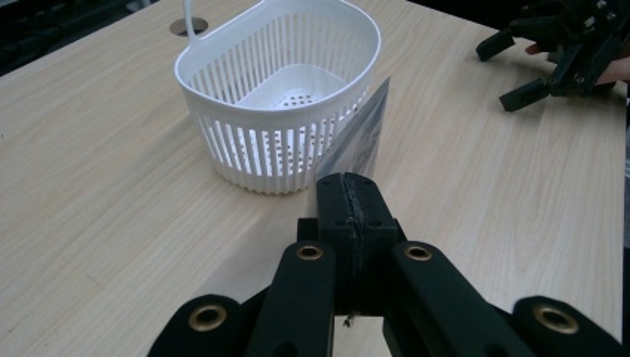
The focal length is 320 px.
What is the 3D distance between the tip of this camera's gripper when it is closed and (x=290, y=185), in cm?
15.0

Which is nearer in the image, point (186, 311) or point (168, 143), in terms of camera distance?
point (186, 311)

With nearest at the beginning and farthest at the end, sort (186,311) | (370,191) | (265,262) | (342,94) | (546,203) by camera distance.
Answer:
(186,311) < (370,191) < (342,94) < (265,262) < (546,203)

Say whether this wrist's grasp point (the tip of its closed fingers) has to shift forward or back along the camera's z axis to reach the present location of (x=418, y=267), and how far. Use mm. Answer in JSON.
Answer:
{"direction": "back", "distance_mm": 46}

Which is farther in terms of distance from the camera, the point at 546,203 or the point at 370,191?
the point at 546,203

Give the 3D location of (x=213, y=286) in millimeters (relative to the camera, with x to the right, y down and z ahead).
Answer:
(-72, 76, 227)

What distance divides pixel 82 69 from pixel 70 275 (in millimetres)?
252

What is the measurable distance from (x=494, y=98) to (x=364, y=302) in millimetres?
365

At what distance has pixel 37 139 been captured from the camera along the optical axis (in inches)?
11.75

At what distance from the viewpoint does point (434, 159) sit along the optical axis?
1.009 ft

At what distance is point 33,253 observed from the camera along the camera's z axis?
23.4cm

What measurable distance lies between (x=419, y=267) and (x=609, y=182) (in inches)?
13.64

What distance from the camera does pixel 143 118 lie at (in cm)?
32.1

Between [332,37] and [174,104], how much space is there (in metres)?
0.17

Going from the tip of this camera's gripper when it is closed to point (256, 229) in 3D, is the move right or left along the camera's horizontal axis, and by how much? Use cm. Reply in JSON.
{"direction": "left", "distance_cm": 5.6}

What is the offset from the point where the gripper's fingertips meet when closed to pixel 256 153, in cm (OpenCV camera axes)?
(-5.3, -2.6, 12.6)

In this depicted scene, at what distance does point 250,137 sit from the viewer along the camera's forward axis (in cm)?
21.0

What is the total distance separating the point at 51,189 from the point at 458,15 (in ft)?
2.94

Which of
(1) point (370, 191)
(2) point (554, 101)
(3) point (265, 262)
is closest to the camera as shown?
(1) point (370, 191)

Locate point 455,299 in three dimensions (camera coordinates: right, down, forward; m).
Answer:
(0.025, 0.022, 0.058)

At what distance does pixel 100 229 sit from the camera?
24.8 centimetres

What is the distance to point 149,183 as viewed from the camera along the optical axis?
0.902ft

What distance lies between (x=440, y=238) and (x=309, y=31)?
0.720ft

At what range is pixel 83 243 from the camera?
0.789 feet

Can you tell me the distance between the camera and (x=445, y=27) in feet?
1.49

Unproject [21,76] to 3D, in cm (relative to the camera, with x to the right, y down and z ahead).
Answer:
(-32.0, -11.1, 34.9)

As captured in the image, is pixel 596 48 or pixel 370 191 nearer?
pixel 370 191
